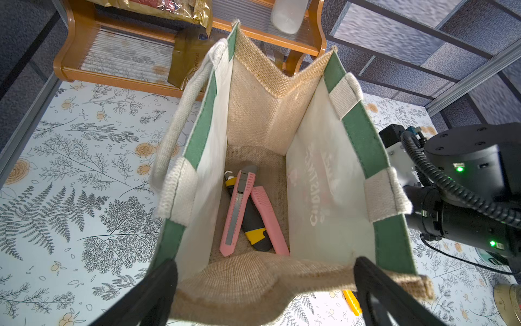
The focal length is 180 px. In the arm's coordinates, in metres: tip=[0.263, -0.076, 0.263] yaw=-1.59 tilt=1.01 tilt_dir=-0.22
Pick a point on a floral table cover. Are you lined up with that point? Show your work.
Floral table cover: pixel (80, 226)
Going straight down, the gripper lands at: (219, 269)
Offset right in the picture ≈ -0.211 m
Offset up in the picture ≈ 0.054 m
Picture right, in the arm's axes = (cos(yaw), sin(yaw)) = (cos(-1.59), sin(-1.59)) = (-0.019, -1.000)
Picture up, in the arm's axes = (-sin(yaw), cos(yaw)) = (1.000, -0.019)
Move = offset right * picture right + offset up * picture up = -0.211 * (-0.019, -1.000) + 0.054 * (1.000, -0.019) = (0.058, 0.210) m
Goal = tip + move = (0.263, -0.076) + (0.058, 0.210) = (0.321, 0.134) m
Length of the move = sqrt(0.058^2 + 0.210^2) = 0.218 m
Lined up (within 0.02 m)? 0.218 >= 0.02, so no
